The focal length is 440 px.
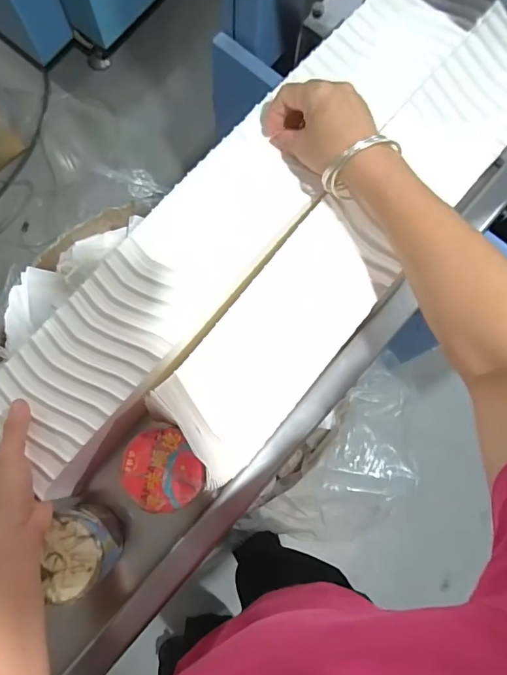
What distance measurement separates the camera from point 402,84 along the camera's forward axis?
51.6cm

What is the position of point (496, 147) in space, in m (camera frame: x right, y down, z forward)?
(0.248, -0.192, 0.506)

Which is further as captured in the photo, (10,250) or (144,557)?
(10,250)

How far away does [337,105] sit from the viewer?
0.42 m

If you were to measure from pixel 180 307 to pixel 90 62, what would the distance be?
165.8 centimetres

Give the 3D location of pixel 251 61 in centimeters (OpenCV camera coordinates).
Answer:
(-0.9, -45.1, 78.8)

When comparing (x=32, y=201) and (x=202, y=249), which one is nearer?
(x=202, y=249)

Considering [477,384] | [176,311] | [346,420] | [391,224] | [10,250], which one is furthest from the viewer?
[10,250]

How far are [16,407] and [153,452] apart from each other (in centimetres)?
13.5

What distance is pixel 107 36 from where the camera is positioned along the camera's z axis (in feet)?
4.96

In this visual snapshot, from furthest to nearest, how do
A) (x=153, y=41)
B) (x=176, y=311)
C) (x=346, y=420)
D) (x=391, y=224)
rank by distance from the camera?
(x=153, y=41) → (x=346, y=420) → (x=176, y=311) → (x=391, y=224)

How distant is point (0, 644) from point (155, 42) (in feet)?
6.34

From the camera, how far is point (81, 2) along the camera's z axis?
141.2cm

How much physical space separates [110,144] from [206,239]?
1404mm

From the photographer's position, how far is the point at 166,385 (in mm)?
419

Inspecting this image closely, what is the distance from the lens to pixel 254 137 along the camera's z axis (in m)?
0.50

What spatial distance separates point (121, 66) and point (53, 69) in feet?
0.80

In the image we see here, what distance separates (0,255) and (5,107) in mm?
467

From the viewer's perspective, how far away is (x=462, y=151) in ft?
1.65

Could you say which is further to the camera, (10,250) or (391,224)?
(10,250)

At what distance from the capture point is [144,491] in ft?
1.35

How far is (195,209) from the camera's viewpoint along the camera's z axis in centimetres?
47.4

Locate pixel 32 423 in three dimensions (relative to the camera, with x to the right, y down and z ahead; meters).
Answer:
(-0.205, 0.081, 0.385)
